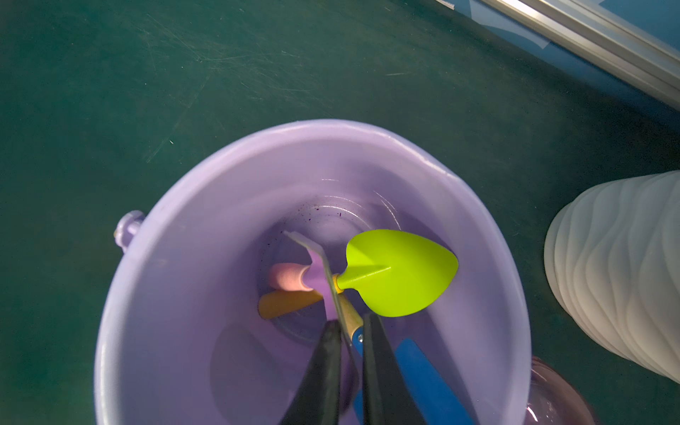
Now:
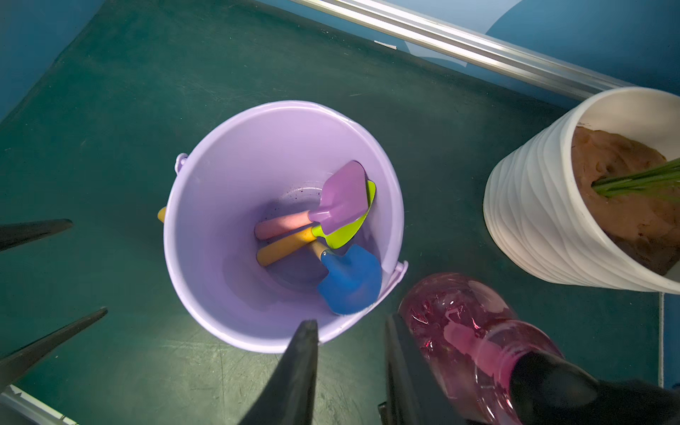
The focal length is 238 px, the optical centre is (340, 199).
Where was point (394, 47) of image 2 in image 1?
[452, 6]
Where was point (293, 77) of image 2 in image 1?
[310, 37]
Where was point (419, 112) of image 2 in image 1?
[478, 109]
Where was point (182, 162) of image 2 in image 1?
[132, 229]
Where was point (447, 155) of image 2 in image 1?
[508, 173]
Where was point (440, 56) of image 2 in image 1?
[517, 30]
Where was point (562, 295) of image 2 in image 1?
[621, 361]
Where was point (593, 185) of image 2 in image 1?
out of view
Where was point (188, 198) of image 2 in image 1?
[143, 298]
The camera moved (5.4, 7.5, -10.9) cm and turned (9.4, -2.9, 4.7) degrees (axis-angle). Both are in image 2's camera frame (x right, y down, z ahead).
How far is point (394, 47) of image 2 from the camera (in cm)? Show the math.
Same point in image 1: (452, 6)
Lens distortion: small, but non-square pixels can throw off triangulation
Estimated depth ≈ 48.2 cm
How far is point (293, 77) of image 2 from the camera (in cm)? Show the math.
Same point in image 1: (310, 37)
Lens distortion: small, but non-square pixels can throw off triangulation
Estimated depth ≈ 46.5 cm
